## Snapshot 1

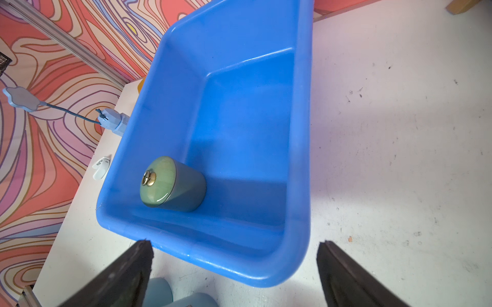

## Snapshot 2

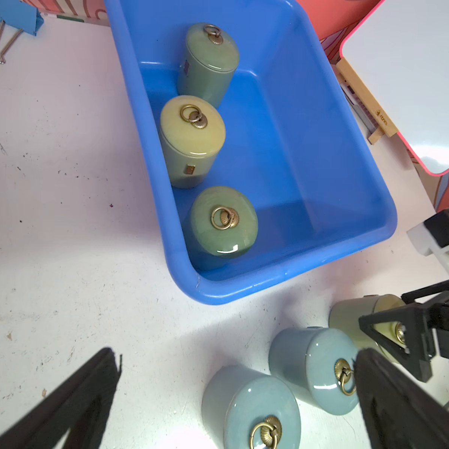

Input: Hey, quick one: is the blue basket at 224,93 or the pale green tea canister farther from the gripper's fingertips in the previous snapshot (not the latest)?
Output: blue basket
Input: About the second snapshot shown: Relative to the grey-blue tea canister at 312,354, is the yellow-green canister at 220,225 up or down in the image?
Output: up
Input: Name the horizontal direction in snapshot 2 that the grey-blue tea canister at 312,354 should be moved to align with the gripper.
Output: left
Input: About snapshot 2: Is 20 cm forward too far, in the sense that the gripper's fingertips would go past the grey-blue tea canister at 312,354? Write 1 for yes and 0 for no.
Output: 1
